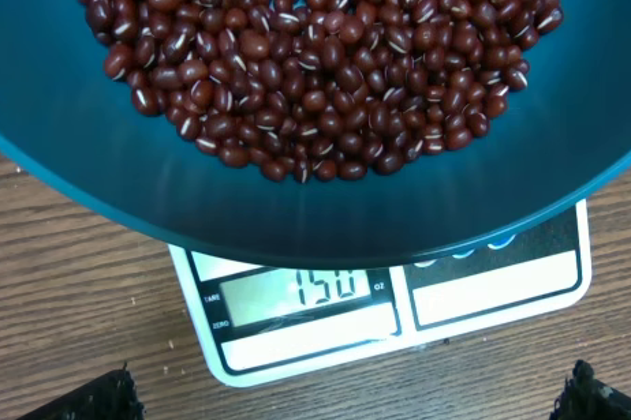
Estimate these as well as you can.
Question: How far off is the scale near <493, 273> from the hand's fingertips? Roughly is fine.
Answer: It measures 4 inches.

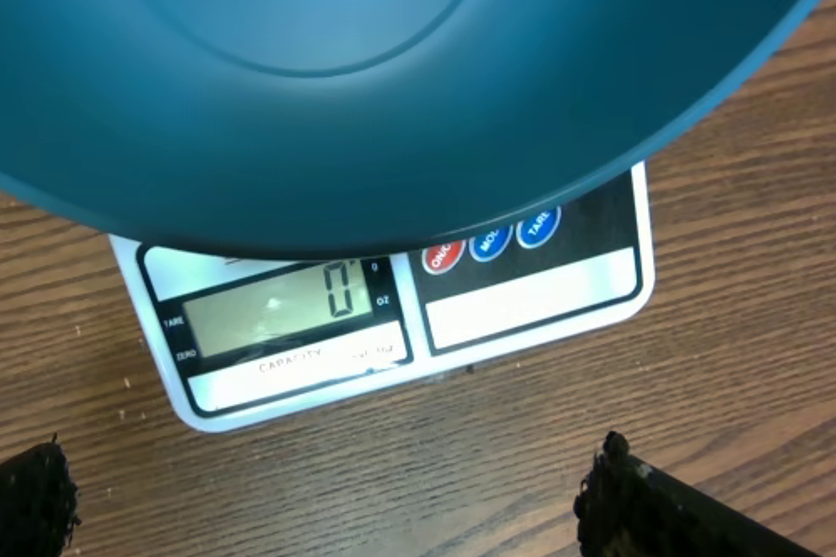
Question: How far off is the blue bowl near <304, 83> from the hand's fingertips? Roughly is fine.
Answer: It measures 4 inches.

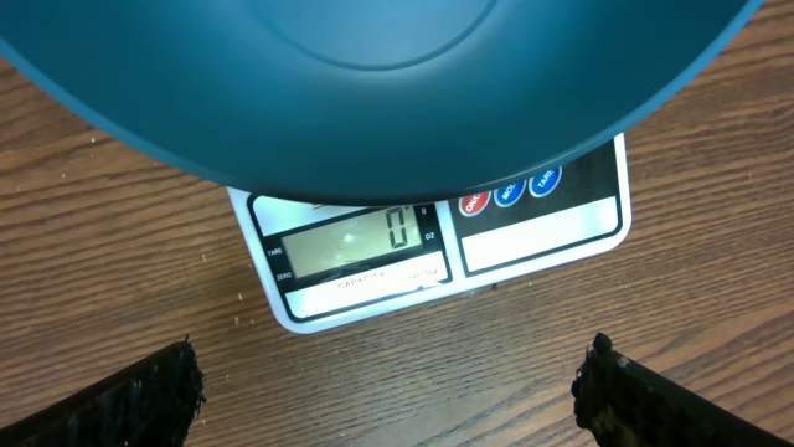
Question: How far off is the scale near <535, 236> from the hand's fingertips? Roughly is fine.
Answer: It measures 4 inches.

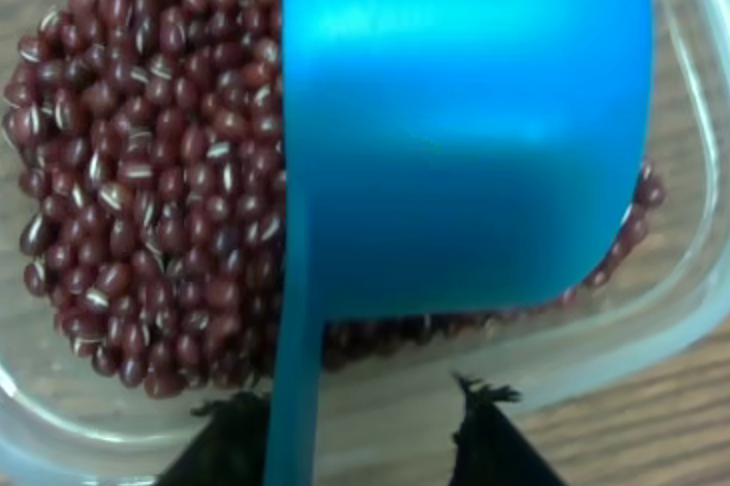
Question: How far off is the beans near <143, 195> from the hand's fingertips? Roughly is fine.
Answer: It measures 3 inches.

